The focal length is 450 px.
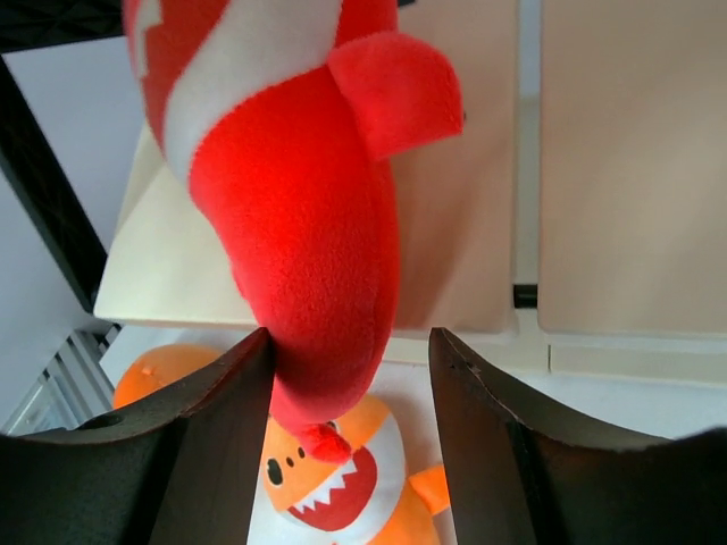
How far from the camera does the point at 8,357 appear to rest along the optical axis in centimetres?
59.0

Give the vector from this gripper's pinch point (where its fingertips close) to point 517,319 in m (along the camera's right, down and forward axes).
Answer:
(0.057, -0.005, 0.005)

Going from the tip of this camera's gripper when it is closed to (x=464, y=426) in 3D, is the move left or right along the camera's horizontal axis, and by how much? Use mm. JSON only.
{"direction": "right", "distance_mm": 27}

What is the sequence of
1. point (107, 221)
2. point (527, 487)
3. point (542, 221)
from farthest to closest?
point (107, 221) > point (542, 221) > point (527, 487)

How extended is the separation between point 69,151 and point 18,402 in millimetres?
386

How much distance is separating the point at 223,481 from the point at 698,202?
15.2cm

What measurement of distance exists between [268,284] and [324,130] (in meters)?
0.05

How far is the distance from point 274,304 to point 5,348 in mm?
638

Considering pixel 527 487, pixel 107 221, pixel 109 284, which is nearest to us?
pixel 527 487

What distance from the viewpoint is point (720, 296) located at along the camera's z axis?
0.13 metres

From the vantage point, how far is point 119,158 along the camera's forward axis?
0.55m

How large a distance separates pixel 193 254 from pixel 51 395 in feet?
1.80

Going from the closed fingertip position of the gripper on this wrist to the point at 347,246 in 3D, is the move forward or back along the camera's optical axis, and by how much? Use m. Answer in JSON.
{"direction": "back", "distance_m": 0.023}

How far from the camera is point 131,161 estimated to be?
1.849ft

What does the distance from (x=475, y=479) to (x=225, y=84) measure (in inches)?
4.58

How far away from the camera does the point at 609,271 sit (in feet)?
0.46

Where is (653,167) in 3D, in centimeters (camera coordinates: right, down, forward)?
(9.4, -3.5, 14.2)

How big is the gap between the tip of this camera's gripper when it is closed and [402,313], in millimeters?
26

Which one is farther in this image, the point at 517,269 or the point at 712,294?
the point at 517,269

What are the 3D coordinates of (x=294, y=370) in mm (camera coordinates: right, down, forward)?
(-22, 30, 140)

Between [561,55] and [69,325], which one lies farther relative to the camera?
[69,325]

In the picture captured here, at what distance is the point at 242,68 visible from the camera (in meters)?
0.12

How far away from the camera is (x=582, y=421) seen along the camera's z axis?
7.6 centimetres

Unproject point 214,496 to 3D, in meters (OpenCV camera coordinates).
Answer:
(-0.029, 0.043, 0.086)

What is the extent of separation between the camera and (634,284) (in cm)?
13.6

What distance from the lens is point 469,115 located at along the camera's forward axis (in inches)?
6.96

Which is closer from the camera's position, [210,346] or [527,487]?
[527,487]
